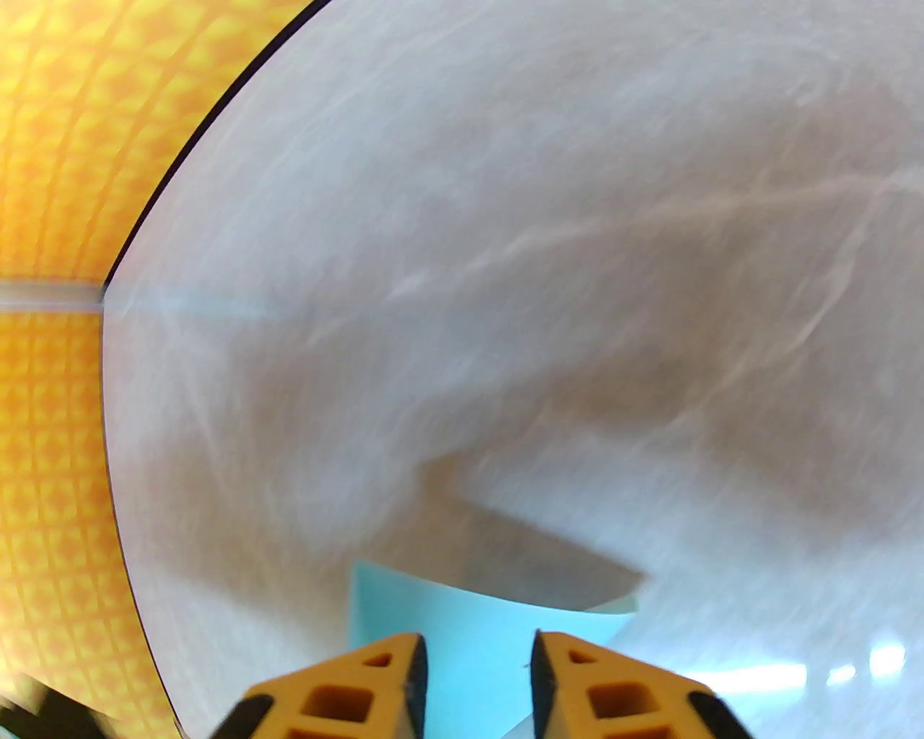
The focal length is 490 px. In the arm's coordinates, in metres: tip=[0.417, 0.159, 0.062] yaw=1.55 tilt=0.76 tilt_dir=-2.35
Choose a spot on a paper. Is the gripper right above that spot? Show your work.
Paper: at (479, 637)
Where the gripper would land: (586, 558)
Offset right in the picture ≈ -0.040 m
Offset up in the picture ≈ -0.039 m
Picture right, in the arm's axes = (cos(yaw), sin(yaw)) = (cos(1.55), sin(1.55)) = (0.021, 1.000)
Picture up, in the arm's axes = (-sin(yaw), cos(yaw)) = (-1.000, 0.021)
Move = offset right × picture right + offset up × picture up = -0.040 × (0.021, 1.000) + (-0.039) × (-1.000, 0.021) = (0.038, -0.041) m
Target = tip + move = (0.417, 0.159) + (0.038, -0.041) = (0.455, 0.118) m
Distance to move = √(0.038² + (-0.041)²) = 0.056 m
Lined up (within 0.02 m)? 0.056 ≥ 0.02, so no
